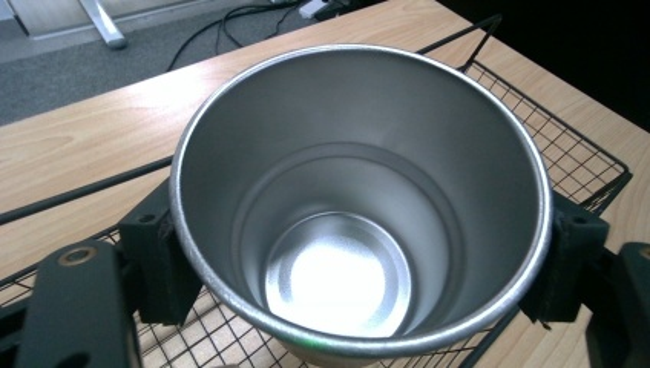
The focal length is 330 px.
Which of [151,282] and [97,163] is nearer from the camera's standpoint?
[151,282]

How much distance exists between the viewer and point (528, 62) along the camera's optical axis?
439 mm

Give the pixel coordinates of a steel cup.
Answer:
[361, 200]

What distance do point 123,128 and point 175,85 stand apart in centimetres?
7.0

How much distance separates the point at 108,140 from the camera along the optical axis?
0.285 metres

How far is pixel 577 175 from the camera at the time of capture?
1.079ft

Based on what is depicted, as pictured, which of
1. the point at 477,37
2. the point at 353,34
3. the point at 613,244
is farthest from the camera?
the point at 477,37

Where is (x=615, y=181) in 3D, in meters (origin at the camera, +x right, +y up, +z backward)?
(0.208, 0.001, -0.235)

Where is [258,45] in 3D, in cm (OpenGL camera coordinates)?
(-7.6, 16.2, -38.7)

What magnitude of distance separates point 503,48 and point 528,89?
0.087 meters

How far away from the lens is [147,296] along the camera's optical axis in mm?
75

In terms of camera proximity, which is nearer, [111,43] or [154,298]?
[154,298]

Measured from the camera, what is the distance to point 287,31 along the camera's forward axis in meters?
1.556

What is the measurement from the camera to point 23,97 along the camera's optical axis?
1.134 m

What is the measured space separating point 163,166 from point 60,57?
155.6 centimetres

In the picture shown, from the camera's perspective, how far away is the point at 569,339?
0.768 ft

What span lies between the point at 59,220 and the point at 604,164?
1.637 ft

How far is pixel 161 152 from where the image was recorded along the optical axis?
28.4 cm
